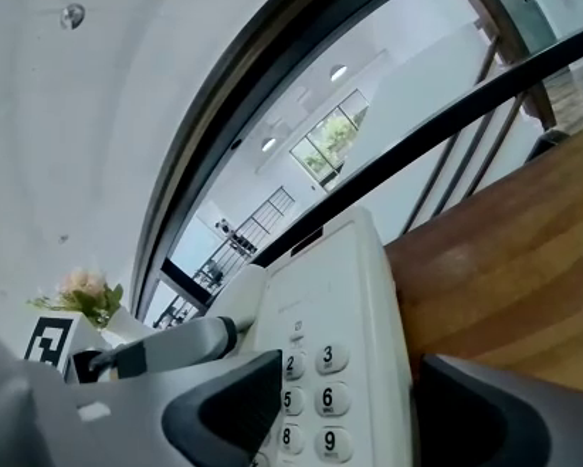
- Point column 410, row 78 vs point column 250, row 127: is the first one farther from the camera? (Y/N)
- Y
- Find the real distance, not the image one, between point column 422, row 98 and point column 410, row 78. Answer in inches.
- 10.1 in
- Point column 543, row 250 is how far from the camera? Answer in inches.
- 3.2 in
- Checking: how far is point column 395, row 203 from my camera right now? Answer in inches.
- 66.4 in
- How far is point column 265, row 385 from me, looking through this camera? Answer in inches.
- 3.0 in
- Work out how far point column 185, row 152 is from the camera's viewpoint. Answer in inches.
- 13.6 in
